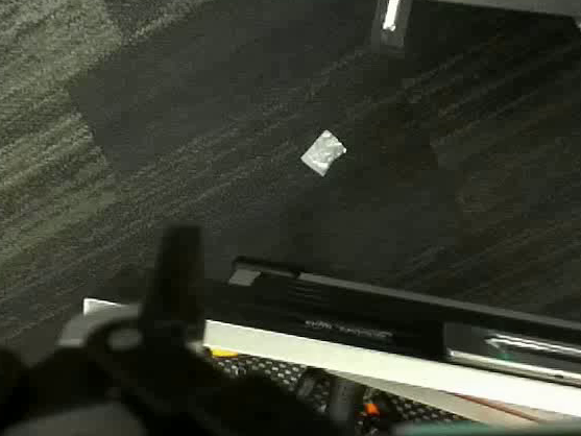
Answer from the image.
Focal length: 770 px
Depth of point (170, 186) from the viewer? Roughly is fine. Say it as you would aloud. Four feet.
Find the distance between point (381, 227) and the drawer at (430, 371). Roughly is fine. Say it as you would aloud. Three feet.
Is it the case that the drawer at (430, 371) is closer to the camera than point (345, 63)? Yes.
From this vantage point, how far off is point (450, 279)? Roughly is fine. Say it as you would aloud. Four feet.
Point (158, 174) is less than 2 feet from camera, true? No.
